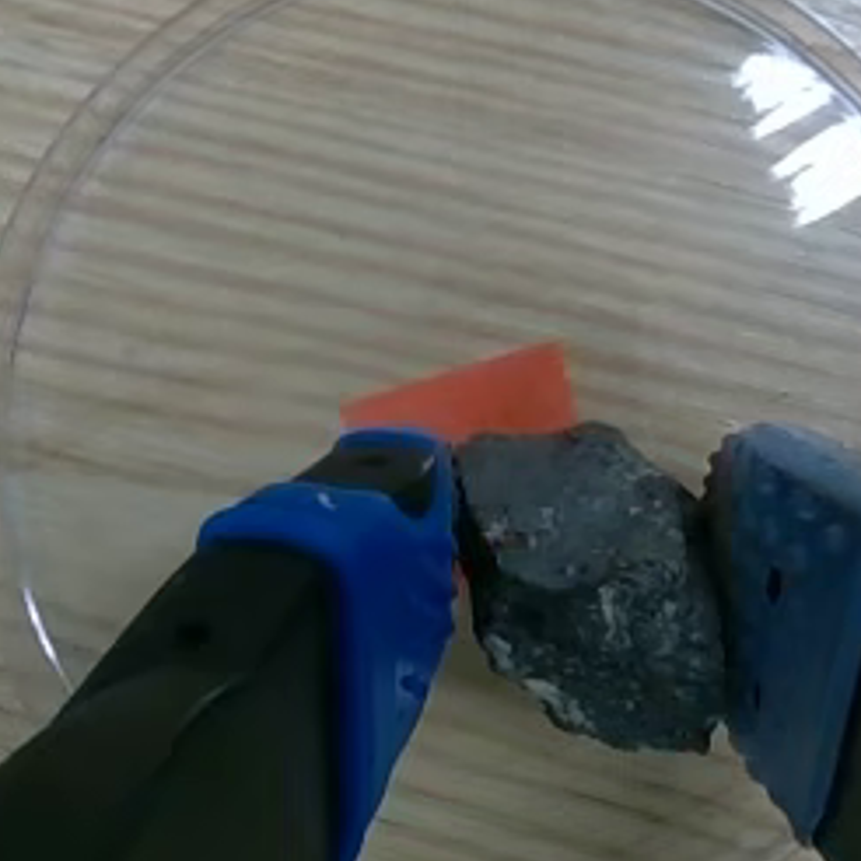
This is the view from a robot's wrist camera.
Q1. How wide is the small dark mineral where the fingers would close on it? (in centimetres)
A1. Approximately 2.3 centimeters

